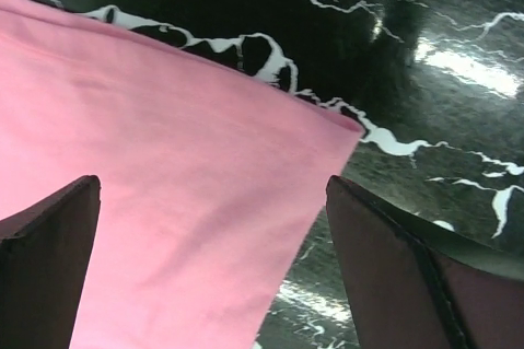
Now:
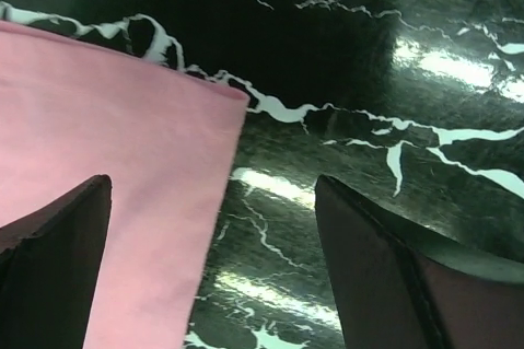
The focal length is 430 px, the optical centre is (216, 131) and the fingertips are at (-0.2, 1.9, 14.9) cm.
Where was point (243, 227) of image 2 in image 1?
[328, 250]
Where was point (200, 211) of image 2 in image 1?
[288, 231]
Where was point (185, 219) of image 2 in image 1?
[271, 237]
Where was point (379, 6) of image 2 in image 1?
[517, 51]
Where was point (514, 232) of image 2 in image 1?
out of view
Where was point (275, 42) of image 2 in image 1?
[398, 75]
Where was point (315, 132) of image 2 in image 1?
[423, 168]
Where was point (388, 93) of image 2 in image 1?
[509, 138]
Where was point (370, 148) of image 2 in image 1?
[477, 189]
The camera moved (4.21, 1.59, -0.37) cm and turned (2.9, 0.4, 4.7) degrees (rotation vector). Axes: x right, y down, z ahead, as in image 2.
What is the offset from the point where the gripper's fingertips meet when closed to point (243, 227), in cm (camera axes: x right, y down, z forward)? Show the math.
Match in image 1: (328, 250)
Lens distortion: small
With the camera's turn undone = (328, 250) rotated by (-2.9, -0.4, -4.7) degrees = (337, 264)
Disparity in x = 337 - 243 = 94 px
Pixels from centre = 337 - 216 = 121 px
Depth = (focal length × move right - pixels from centre × move ahead) / disparity = (430 × 4.21 - 121 × (-0.37)) / 94 = (1810.3 - (-44.77)) / 94 = 1855.07 / 94 = 19.7 cm
Right of the camera = (x - centre x) × depth / focal length = (243 - 216) × 19.7 / 430 = 1.2 cm
Down from the camera = (y - centre y) × depth / focal length = (227 - 131) × 19.7 / 430 = 4.4 cm
From the fingertips = (right, down, depth) - fingertips = (1.2, 4.4, 19.7) - (-0.2, 1.9, 14.9) = (1.4, 2.5, 4.8) cm
Between the fingers? no
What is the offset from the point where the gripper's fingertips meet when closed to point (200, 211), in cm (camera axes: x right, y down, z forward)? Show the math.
Match in image 1: (288, 231)
Lens distortion: small
With the camera's turn undone = (288, 231) rotated by (-2.9, -0.4, -4.7) degrees = (295, 248)
Disparity in x = 295 - 200 = 95 px
Pixels from centre = 295 - 216 = 79 px
Depth = (focal length × move right - pixels from centre × move ahead) / disparity = (430 × 4.21 - 79 × (-0.37)) / 95 = (1810.3 - (-29.23)) / 95 = 1839.53 / 95 = 19.4 cm
Right of the camera = (x - centre x) × depth / focal length = (200 - 216) × 19.4 / 430 = -0.7 cm
Down from the camera = (y - centre y) × depth / focal length = (211 - 131) × 19.4 / 430 = 3.6 cm
From the fingertips = (right, down, depth) - fingertips = (-0.7, 3.6, 19.4) - (-0.2, 1.9, 14.9) = (-0.5, 1.7, 4.5) cm
Between the fingers? no
